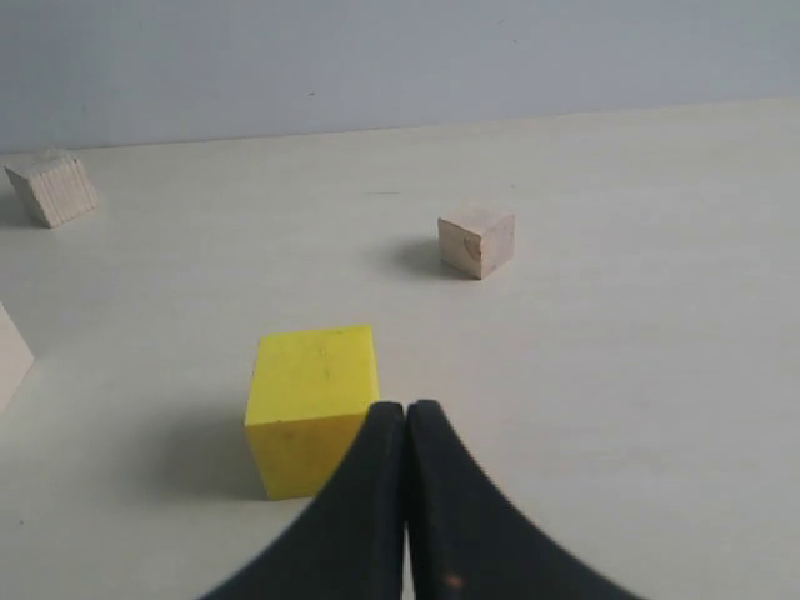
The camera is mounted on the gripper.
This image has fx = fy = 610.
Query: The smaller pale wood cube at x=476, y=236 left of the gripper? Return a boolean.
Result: false
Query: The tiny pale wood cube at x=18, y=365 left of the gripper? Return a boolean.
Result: true
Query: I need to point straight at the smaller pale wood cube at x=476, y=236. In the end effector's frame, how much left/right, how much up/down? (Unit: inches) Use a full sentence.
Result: The alignment correction needed for the smaller pale wood cube at x=476, y=236 in the gripper's frame is 2.2 in right and 1.9 in down.
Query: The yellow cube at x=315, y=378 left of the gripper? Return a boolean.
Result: true
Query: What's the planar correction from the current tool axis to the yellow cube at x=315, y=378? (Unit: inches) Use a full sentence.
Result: To line the gripper up with the yellow cube at x=315, y=378 in its own frame, it should move 1.6 in left and 3.1 in down.
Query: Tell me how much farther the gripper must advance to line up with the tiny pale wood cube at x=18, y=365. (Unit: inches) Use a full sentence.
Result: The forward offset of the tiny pale wood cube at x=18, y=365 from the gripper's fingertips along the gripper's axis is 10.3 in.
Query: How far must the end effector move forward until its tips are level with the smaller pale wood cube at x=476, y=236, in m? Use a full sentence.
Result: Projected onto the approach axis, the distance from the fingertips to the smaller pale wood cube at x=476, y=236 comes to 0.305 m.
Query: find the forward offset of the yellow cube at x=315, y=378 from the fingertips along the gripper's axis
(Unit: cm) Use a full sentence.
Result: The forward distance from the fingertips along the gripper's pointing direction to the yellow cube at x=315, y=378 is 16.5 cm.
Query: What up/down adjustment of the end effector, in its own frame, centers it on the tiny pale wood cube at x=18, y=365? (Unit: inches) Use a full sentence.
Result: In the tool frame, the vertical correction needed to align with the tiny pale wood cube at x=18, y=365 is 4.8 in down.
